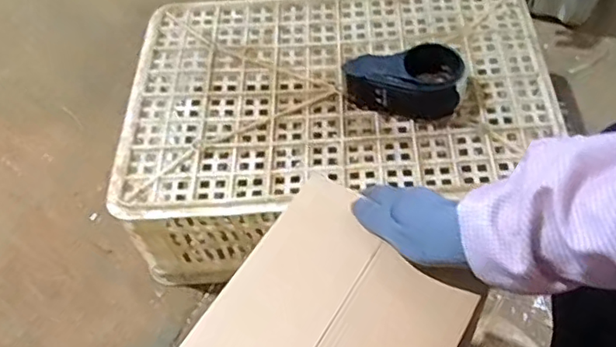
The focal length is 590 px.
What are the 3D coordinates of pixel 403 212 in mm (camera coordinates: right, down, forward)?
(80, 32, 477)

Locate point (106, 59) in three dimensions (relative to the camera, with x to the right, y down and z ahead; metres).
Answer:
(-0.370, -0.211, 1.143)

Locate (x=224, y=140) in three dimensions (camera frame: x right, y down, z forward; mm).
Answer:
(-104, -42, 772)

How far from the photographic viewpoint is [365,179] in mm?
713

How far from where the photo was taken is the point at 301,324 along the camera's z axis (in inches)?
18.69

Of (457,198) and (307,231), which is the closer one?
(307,231)

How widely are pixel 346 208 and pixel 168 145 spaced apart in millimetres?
344

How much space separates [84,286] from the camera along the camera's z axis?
2.824 feet

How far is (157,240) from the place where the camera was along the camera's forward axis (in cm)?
77.3

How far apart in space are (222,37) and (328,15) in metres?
0.160

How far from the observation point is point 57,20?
1.208 m

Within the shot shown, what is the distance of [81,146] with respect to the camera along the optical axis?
39.79 inches

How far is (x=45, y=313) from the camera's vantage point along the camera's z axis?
84.6 cm

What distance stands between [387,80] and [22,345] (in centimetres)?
59.9

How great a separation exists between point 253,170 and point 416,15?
34.9 cm

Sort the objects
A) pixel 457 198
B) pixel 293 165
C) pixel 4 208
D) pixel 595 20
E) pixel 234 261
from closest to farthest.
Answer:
pixel 457 198 < pixel 293 165 < pixel 234 261 < pixel 4 208 < pixel 595 20

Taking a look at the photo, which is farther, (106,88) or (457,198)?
(106,88)

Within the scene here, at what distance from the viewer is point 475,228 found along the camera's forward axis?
41.5 cm

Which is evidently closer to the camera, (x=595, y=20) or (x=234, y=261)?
(x=234, y=261)

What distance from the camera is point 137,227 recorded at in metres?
0.748

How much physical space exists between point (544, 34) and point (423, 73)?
381mm

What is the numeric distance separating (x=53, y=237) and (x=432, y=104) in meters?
0.589

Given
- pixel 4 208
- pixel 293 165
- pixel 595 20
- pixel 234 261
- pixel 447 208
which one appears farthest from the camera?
pixel 595 20
